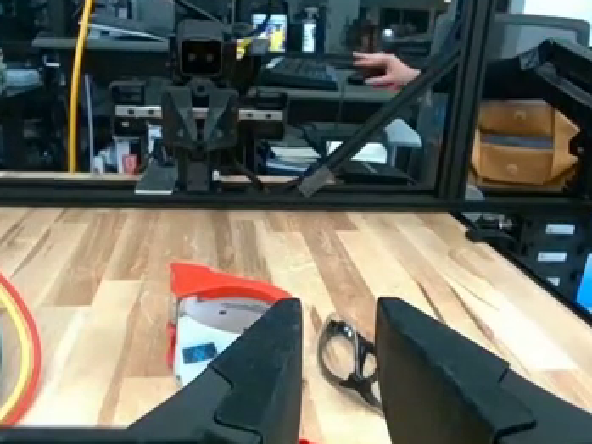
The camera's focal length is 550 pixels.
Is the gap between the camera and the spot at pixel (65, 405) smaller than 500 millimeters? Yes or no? yes
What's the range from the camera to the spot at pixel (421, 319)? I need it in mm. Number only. 93
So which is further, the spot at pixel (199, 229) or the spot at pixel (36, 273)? spot at pixel (199, 229)
